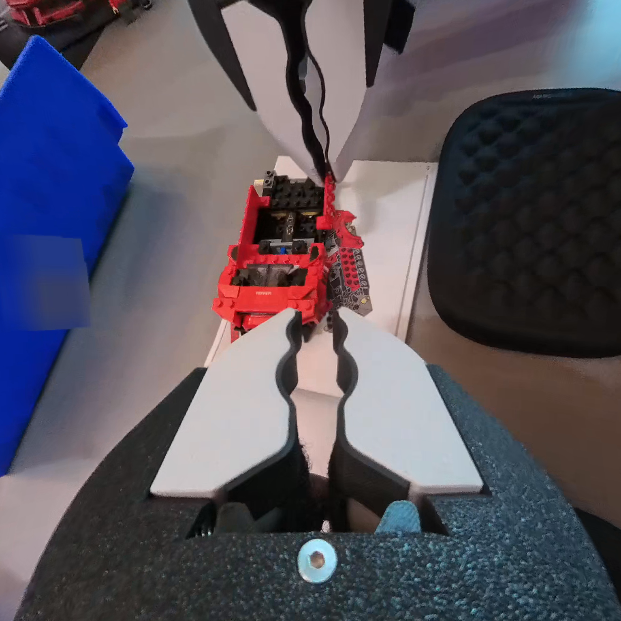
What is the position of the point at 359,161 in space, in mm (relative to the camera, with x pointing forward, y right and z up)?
(262, 39, 114)

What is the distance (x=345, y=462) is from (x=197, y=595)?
3.6 cm

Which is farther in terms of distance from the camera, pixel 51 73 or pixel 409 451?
pixel 51 73

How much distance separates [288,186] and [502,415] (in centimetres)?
21.1

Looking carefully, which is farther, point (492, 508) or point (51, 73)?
point (51, 73)

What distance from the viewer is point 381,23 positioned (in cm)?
15.0

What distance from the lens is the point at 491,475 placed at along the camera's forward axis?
0.204ft

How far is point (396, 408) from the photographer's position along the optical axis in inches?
3.09

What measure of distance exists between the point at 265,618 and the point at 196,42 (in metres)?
0.489

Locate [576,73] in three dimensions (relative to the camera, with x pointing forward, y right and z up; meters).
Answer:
(0.248, 0.196, 0.172)

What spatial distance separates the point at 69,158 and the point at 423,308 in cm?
26.9

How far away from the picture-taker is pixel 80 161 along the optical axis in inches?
10.04

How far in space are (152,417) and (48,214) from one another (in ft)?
0.754

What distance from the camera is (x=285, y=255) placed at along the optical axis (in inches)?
8.88

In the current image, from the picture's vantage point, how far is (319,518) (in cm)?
16.8

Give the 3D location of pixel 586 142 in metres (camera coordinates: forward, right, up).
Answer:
(0.202, 0.168, 0.101)

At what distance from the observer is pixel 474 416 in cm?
7.5

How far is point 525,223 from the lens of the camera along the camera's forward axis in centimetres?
19.2

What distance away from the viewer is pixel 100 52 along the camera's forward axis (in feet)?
1.380

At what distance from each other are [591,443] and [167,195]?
0.346m

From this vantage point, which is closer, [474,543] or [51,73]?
[474,543]
